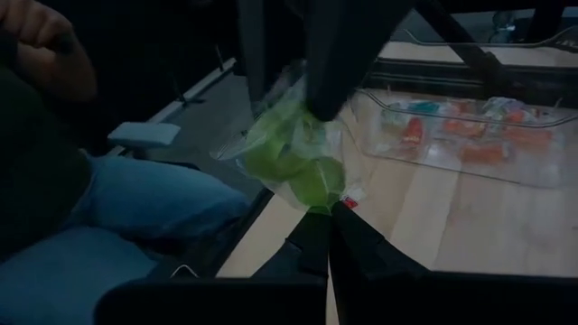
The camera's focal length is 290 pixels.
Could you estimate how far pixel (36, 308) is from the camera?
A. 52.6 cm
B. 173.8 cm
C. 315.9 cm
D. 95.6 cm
A
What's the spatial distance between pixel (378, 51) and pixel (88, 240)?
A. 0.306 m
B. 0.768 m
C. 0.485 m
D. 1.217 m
B
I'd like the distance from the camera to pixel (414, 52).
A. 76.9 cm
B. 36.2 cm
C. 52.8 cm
C
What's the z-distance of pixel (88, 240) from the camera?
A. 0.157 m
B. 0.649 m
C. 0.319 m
B
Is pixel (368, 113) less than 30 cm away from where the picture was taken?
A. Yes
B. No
B
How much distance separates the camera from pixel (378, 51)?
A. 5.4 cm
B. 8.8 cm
B
